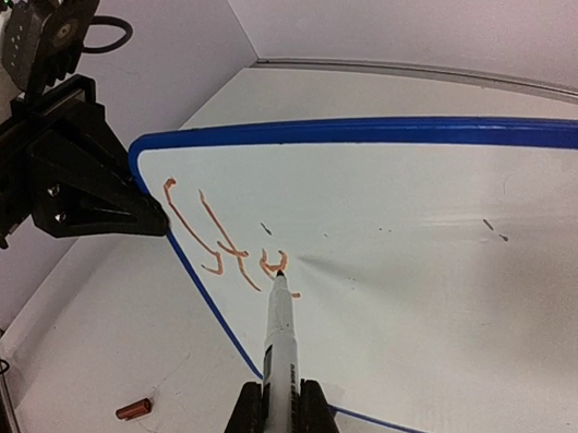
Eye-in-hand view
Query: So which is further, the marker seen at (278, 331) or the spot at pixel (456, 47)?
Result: The spot at pixel (456, 47).
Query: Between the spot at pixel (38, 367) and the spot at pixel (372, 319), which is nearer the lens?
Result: The spot at pixel (372, 319).
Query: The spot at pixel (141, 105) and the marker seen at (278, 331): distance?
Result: 61.1 cm.
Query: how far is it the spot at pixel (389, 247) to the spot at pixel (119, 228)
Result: 14.2 cm.
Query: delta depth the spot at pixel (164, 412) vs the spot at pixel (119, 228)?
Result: 12.2 cm.
